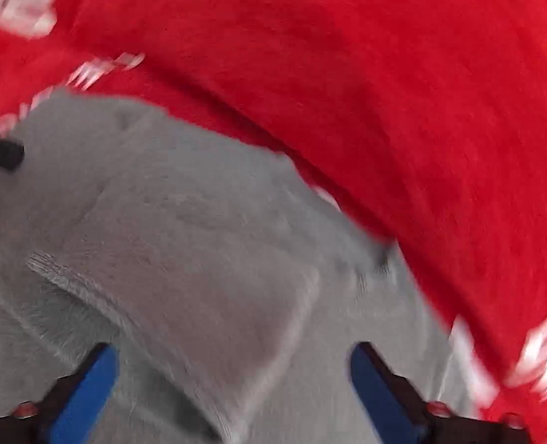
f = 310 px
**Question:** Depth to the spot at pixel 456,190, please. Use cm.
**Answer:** About 19.5 centimeters.

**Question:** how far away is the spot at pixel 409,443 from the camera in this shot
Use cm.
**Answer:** 6.3 centimeters.

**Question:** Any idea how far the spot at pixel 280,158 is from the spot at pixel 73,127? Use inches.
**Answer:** Roughly 6.5 inches.

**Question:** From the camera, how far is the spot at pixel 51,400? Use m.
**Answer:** Depth: 0.056 meters.

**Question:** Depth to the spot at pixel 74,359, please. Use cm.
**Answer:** That's 11.5 centimeters.

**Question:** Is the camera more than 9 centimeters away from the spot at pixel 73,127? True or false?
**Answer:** true

